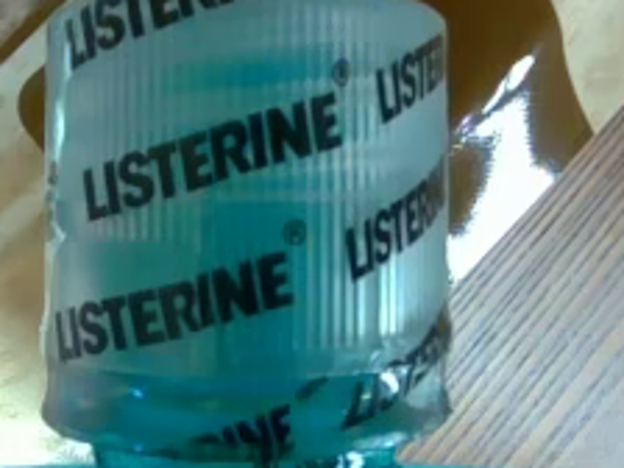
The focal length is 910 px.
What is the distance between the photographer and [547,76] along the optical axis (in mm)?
138

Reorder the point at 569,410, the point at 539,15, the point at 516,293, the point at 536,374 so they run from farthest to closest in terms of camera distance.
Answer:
the point at 569,410 > the point at 536,374 > the point at 516,293 > the point at 539,15

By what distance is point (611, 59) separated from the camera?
14.5 centimetres

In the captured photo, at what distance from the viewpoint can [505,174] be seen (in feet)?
0.460

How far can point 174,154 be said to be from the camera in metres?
0.072

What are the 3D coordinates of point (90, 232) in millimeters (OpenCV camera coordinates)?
(-19, 0, 75)

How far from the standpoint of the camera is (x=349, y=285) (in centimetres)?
7.4

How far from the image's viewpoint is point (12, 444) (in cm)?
14.6

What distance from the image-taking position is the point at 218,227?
0.235 ft

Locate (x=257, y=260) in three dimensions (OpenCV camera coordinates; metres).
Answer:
(-0.004, 0.002, 0.072)

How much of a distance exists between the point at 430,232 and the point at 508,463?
0.244m

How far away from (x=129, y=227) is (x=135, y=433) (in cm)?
1.7

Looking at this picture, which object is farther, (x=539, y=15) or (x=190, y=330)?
(x=539, y=15)

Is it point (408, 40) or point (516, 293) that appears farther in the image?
point (516, 293)

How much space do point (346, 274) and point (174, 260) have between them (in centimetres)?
1.4

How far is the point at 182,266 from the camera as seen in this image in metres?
0.071

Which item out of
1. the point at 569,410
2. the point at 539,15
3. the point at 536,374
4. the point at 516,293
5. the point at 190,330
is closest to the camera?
the point at 190,330

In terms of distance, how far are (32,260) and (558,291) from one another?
19.0 cm

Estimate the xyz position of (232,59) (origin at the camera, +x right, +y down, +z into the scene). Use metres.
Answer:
(-0.006, -0.014, 0.072)

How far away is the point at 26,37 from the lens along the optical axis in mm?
116

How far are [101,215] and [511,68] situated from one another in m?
0.078

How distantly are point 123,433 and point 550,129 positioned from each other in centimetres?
9.3

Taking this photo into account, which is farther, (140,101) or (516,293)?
(516,293)
